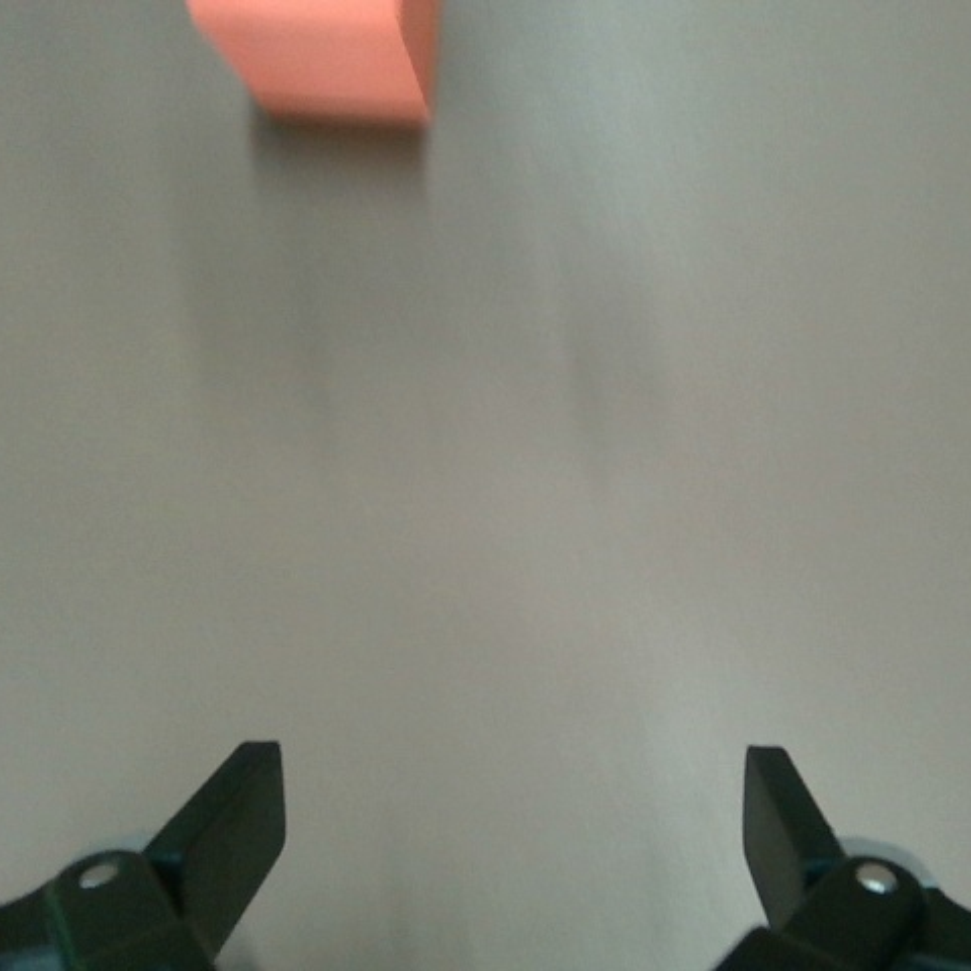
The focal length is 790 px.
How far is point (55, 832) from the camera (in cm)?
29.9
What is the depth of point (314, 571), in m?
0.292
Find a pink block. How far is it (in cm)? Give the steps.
Location: (316, 59)
Edge pixels: (229, 62), (433, 62)
Apparent size = 433 - 229 = 204 px
Physical size ≈ 6.7 cm
Depth = focal length · physical size / apparent size = 790 · 6.7 / 204 = 25.9 cm
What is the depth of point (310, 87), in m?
0.269
